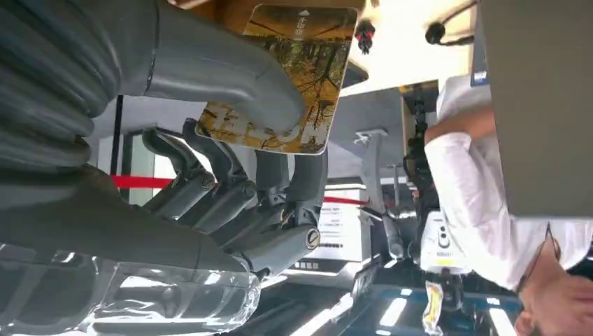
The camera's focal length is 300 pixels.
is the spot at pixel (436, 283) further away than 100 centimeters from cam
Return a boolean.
true
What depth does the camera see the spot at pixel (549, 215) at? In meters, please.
0.198 meters
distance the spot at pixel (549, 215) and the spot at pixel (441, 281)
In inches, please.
73.8 inches
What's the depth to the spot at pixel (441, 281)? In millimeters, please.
1813 millimeters
